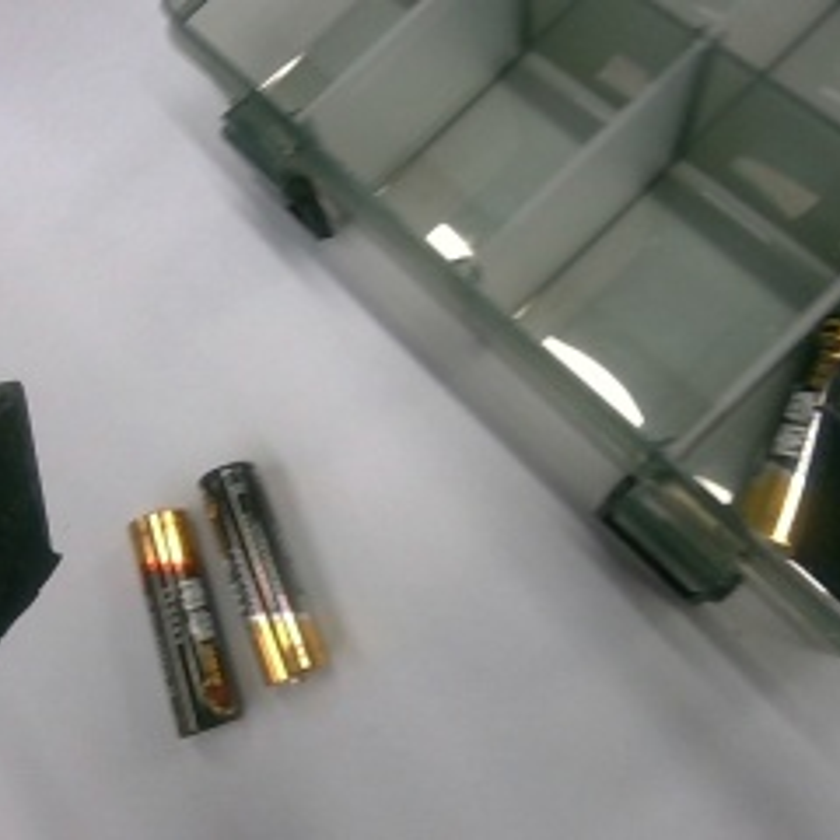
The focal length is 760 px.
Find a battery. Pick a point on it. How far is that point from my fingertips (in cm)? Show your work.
Where the fingertips would meet: at (422, 464), depth ≈ 11.2 cm
Battery: at (169, 568), depth ≈ 17.0 cm
Forward = object depth - fingertip depth = 17.0 - 11.2 = 5.8 cm
Right of the fingertips ≈ -5.2 cm
Down from the fingertips ≈ 2.7 cm
Distance = sqrt(forward^2 + right^2 + down^2) = sqrt(5.8^2 + (-5.2)^2 + 2.7^2) = 8.2 cm
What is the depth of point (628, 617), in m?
0.157
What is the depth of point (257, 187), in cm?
20.2
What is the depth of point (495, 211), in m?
0.184
